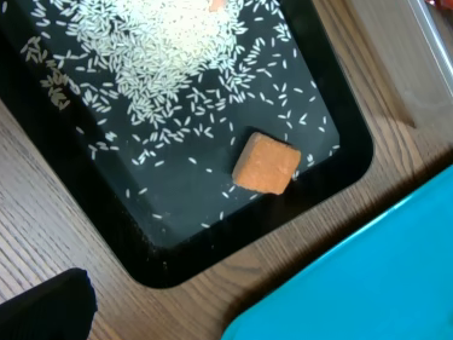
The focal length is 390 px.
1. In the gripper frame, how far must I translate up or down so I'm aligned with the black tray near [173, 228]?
Down 0.108 metres
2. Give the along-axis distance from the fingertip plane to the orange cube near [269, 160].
0.172 metres
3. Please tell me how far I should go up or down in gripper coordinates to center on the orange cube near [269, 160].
Down 0.054 metres
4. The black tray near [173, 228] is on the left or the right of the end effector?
Left
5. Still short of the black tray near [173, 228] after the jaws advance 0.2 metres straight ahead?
Nope
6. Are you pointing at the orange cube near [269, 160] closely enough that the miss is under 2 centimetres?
Nope
